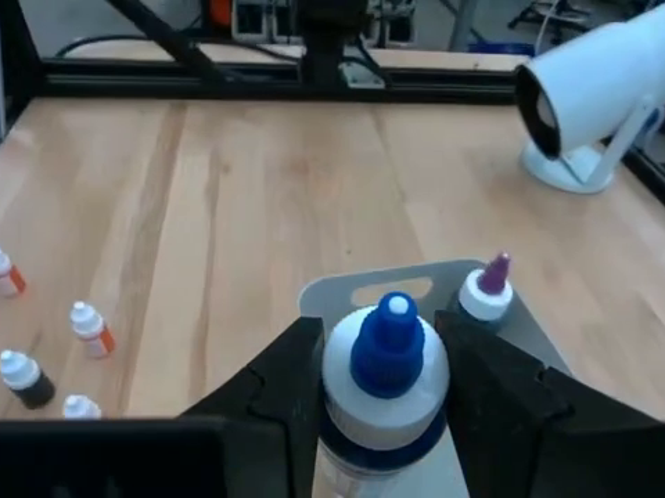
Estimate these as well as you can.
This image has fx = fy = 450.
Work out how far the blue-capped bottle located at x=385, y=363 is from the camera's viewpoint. About 84 millimetres.
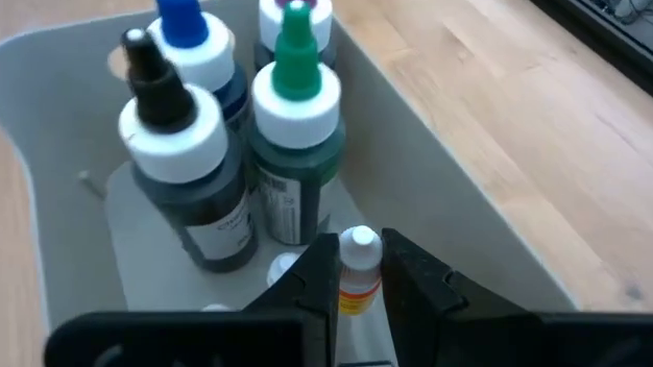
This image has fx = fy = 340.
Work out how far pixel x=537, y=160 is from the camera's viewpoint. About 227 millimetres.
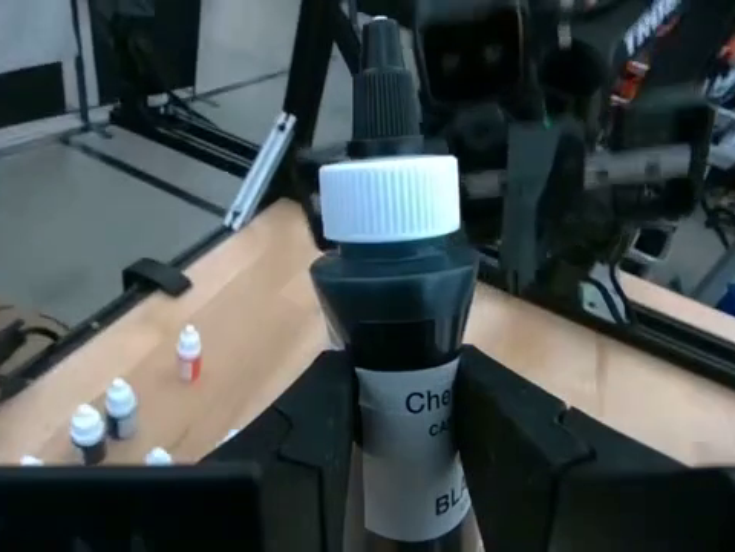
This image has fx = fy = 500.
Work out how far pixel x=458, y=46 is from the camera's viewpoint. About 214 millimetres.
